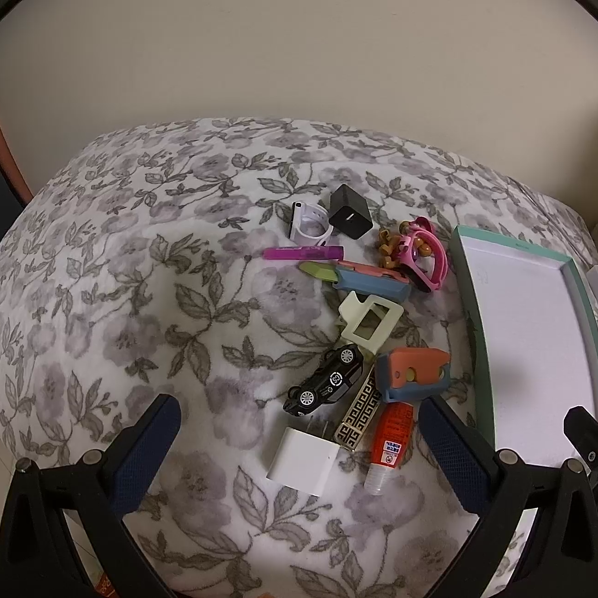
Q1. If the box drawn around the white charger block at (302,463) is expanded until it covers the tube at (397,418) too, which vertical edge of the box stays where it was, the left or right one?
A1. left

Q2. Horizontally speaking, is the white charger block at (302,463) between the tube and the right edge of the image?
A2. no

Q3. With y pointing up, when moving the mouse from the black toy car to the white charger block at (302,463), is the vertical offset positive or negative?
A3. negative

